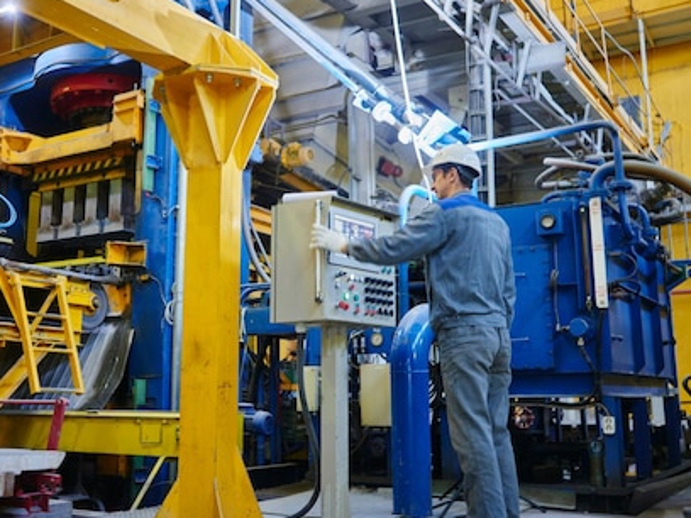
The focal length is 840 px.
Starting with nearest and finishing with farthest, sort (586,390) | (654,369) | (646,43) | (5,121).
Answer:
(586,390) → (654,369) → (5,121) → (646,43)

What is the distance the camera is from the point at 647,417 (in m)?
7.27

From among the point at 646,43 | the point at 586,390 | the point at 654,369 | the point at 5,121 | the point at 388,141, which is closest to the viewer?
the point at 586,390

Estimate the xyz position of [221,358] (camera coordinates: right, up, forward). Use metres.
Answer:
(-0.65, -0.52, 4.39)

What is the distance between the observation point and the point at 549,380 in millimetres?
6148

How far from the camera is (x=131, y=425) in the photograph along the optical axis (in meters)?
6.12

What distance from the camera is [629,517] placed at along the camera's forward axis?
18.4 ft

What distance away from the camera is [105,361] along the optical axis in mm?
7347

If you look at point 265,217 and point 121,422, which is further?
point 265,217

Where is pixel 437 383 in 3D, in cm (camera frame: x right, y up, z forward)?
(68, -92, 633)

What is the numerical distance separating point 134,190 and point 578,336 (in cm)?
430

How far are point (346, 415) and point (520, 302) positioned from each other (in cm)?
234

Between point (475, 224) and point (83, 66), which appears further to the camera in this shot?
point (83, 66)

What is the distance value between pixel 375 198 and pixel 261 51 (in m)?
2.35

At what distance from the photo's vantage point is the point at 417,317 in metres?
5.62

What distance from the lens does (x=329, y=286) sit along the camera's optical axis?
4132 millimetres

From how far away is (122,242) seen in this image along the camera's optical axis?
24.8 feet

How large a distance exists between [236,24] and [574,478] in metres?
5.12

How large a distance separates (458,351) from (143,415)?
309 cm

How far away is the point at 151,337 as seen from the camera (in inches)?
290

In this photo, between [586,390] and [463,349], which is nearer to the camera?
[463,349]

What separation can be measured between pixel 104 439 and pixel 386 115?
4.38 meters

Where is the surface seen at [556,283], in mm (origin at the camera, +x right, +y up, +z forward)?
(1484, -170, 6061)
